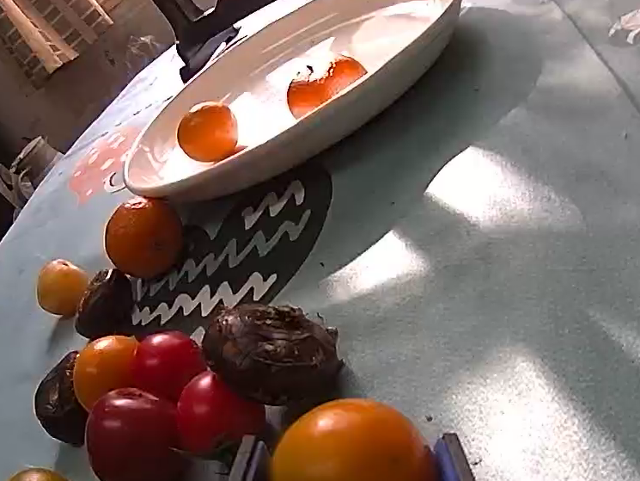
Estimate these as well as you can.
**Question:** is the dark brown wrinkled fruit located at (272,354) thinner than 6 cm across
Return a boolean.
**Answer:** true

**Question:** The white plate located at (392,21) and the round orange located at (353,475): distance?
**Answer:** 34.9 cm

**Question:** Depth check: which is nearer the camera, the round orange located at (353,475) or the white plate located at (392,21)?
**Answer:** the round orange

